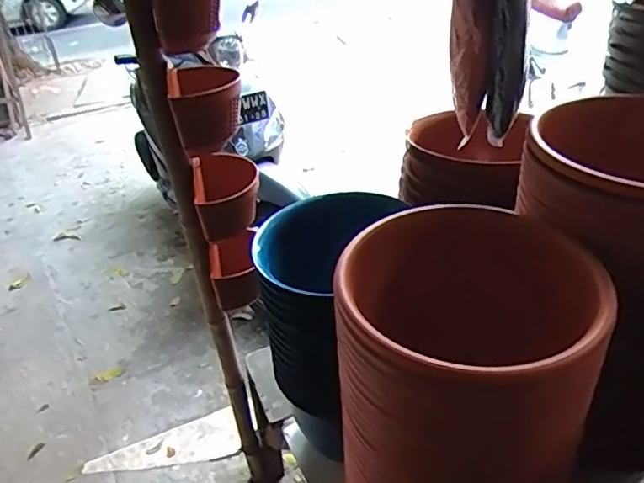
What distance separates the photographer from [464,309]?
2.278ft

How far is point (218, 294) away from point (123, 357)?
43.12 inches

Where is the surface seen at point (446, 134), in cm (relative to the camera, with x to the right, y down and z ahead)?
(22.8, -19.7, 101.5)

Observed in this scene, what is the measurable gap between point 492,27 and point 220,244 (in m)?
0.613

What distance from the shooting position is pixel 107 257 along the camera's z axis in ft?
8.030

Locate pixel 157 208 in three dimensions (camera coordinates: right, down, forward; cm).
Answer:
(-78.7, -15.9, 264.7)

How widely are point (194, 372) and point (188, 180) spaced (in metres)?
1.052

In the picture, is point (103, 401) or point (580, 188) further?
point (103, 401)

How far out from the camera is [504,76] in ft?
2.416

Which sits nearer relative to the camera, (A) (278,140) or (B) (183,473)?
(B) (183,473)

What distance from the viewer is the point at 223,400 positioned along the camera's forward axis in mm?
1824

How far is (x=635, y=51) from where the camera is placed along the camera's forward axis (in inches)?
34.45

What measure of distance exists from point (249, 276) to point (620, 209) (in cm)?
67.7

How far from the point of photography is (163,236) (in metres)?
2.451

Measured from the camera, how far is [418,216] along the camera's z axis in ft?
2.329

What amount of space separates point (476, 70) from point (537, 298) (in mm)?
317

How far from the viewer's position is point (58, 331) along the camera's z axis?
2.072 metres

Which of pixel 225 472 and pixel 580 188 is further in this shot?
pixel 225 472

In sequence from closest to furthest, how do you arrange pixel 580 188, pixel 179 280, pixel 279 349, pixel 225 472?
pixel 580 188 < pixel 279 349 < pixel 225 472 < pixel 179 280

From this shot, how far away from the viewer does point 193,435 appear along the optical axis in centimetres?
169.0

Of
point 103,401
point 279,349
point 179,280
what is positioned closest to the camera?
point 279,349

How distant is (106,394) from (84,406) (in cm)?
7.8

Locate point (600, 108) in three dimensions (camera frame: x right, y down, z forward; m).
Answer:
(0.382, -0.183, 0.760)
